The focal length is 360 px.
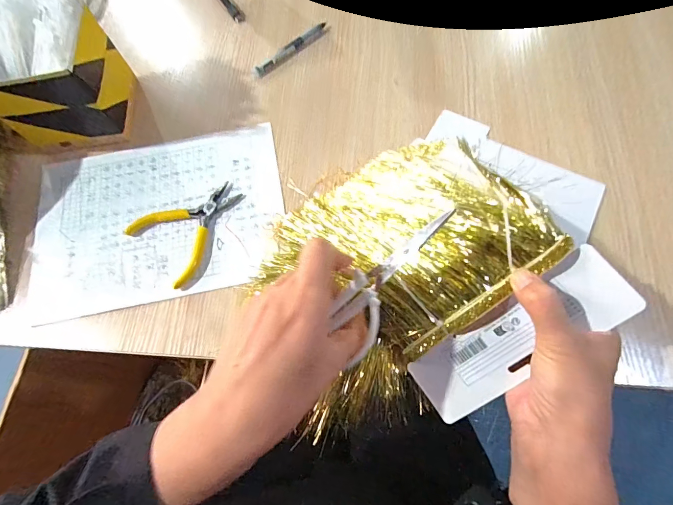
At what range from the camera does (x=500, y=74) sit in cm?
42.9

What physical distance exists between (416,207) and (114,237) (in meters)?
0.30

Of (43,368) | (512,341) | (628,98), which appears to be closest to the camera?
(512,341)

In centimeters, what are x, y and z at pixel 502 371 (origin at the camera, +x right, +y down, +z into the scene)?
(12.6, 9.0, 27.4)

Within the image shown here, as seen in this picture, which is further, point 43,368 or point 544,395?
point 43,368

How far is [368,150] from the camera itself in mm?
392

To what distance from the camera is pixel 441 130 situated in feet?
1.30

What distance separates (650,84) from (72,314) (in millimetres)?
658

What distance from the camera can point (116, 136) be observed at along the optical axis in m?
0.41

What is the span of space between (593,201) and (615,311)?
0.15 meters

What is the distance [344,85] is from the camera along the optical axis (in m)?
0.43

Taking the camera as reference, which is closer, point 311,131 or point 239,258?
point 239,258

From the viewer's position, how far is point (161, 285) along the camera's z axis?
1.128 ft

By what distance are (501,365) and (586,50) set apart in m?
0.41

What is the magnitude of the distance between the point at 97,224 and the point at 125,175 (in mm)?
62

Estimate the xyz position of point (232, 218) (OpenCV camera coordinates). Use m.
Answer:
(-0.107, -0.035, 0.369)

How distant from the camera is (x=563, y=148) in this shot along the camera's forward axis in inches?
15.12

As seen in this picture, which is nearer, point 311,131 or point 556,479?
point 556,479

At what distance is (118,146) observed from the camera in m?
0.41

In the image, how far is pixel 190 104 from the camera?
16.94 inches

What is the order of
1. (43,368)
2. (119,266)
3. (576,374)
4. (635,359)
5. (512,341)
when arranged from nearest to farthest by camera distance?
(576,374), (512,341), (635,359), (119,266), (43,368)

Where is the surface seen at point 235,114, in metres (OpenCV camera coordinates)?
(-0.118, -0.161, 0.421)

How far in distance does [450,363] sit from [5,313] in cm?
41.0
